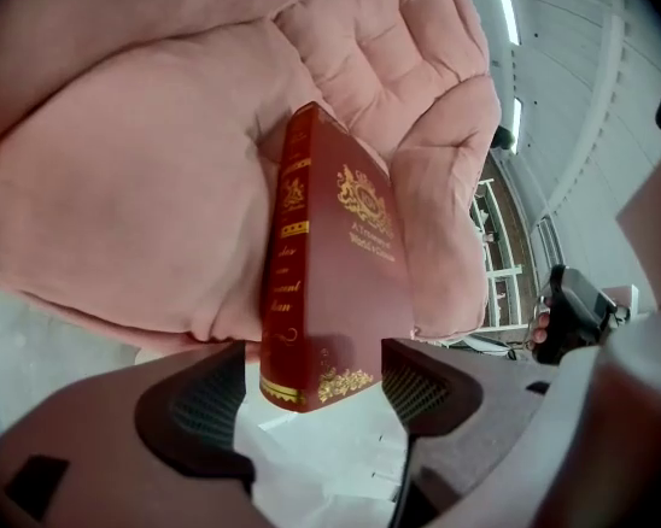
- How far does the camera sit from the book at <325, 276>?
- about 11.3 centimetres
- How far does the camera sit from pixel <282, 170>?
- about 13.2 centimetres
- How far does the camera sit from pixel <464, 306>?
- about 26.5 centimetres
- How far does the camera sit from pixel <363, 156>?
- about 20.8 centimetres
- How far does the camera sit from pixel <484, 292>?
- about 26.3 centimetres
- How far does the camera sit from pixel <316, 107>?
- about 15.3 centimetres
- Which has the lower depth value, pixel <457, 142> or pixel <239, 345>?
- pixel <239, 345>
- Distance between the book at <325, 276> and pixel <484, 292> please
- about 30.8 centimetres
